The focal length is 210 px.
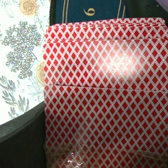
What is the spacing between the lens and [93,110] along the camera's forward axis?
0.104 metres

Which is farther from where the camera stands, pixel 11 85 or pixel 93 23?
pixel 11 85

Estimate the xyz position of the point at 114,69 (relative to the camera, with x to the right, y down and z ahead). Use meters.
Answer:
(0.015, -0.007, 0.101)

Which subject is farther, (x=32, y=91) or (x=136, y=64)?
(x=32, y=91)

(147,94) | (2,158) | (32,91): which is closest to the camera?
(2,158)

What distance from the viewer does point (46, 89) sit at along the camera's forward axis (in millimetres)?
111

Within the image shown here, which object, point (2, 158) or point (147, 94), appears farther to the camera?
point (147, 94)

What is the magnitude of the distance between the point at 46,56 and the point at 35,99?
8.65 inches

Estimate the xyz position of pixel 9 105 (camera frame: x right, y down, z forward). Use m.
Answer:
(-0.111, 0.032, 0.327)

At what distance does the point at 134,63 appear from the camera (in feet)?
0.322

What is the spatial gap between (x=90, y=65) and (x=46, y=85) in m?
0.025

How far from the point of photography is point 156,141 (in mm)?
98

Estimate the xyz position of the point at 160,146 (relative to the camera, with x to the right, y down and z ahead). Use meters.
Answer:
(0.037, 0.030, 0.098)

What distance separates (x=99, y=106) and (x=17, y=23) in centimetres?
26.1

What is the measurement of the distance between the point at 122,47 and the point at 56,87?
0.039 meters

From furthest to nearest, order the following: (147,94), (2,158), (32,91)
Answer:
1. (32,91)
2. (147,94)
3. (2,158)

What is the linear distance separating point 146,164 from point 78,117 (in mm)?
40

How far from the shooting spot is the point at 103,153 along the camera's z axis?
0.342 feet

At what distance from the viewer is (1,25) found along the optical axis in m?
0.322

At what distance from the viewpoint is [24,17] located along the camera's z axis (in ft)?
1.039

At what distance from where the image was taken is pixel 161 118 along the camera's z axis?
3.80 inches

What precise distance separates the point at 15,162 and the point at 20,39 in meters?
0.267

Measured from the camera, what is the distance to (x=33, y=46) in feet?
1.040
